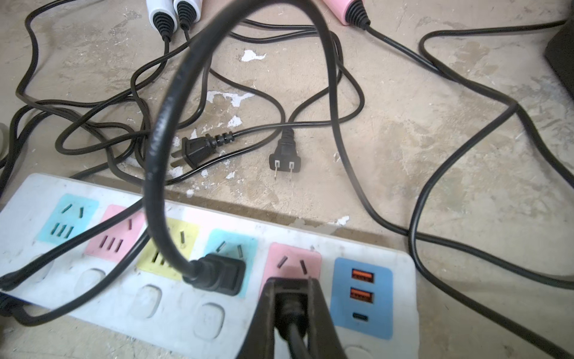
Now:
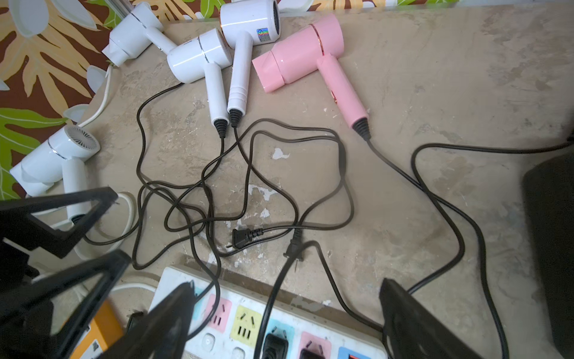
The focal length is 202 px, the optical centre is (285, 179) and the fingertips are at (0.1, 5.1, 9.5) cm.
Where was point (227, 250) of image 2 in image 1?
[173, 175]
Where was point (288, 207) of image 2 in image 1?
[269, 110]
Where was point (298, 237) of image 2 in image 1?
[290, 137]
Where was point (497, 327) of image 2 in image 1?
out of view
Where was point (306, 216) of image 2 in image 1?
[297, 116]
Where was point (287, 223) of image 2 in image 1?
[270, 124]
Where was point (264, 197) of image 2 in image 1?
[233, 104]
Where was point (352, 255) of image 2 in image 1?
[370, 154]
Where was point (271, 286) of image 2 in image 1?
[249, 208]
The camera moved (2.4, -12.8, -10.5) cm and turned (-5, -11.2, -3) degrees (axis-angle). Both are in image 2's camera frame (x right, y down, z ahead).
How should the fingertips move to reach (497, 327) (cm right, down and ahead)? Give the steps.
Same point in image 1: out of view, so can't triangulate
Depth ≈ 21.0 cm
Right of the camera ≈ 22.2 cm
Down from the camera ≈ 14.4 cm
From the fingertips = (right, down, depth) − fingertips = (22.2, 14.4, 21.0) − (0.1, 5.1, 9.5) = (22.1, 9.3, 11.5) cm
Between the fingers? no
